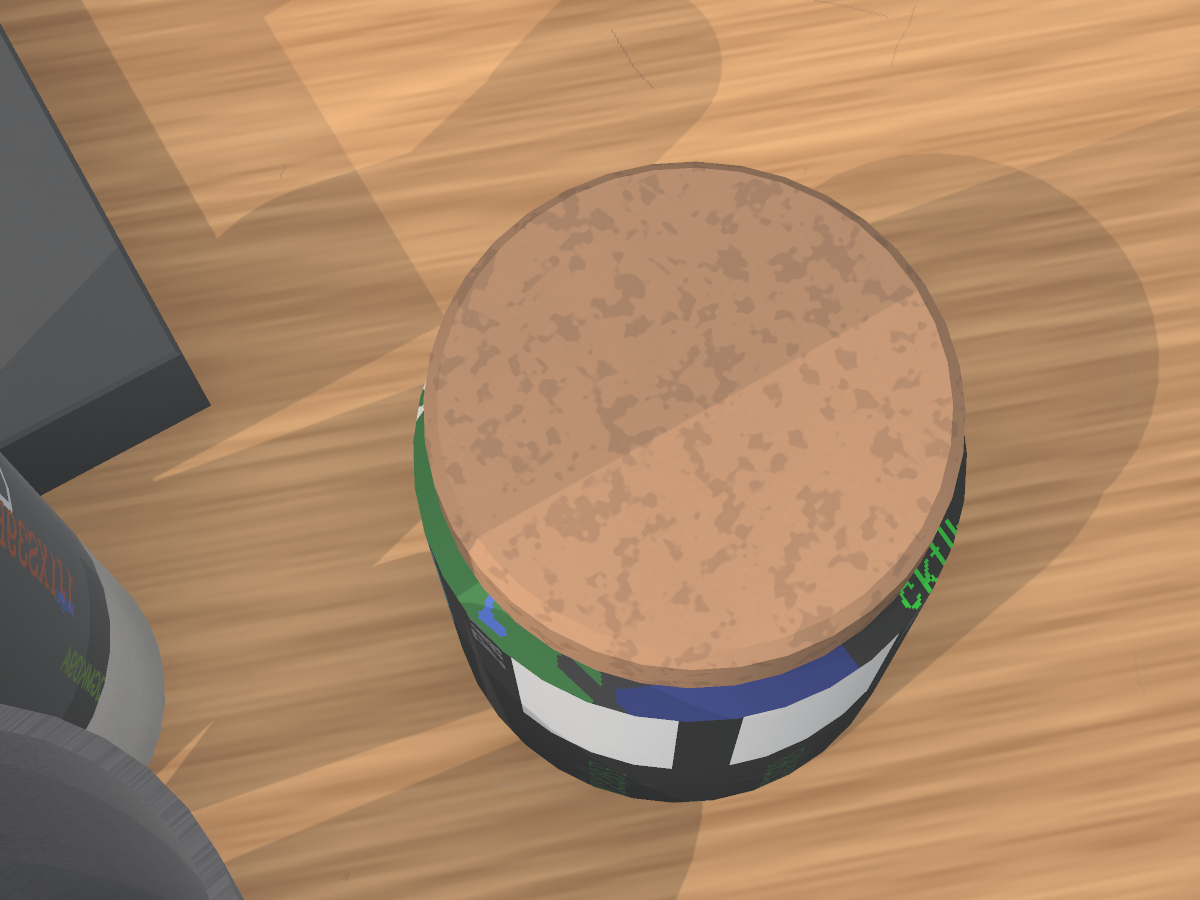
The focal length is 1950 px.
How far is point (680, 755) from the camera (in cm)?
29.3
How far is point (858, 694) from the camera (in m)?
0.30
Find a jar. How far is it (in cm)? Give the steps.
Location: (688, 474)
Edges: (415, 488), (965, 475)
Apparent size = √((965 − 415)² + (488 − 475)²) = 550 px
True size ≈ 7.7 cm
Distance = focal length × true size ÷ apparent size = 1950 × 7.7 ÷ 550 = 27.3 cm
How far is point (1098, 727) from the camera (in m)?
0.34
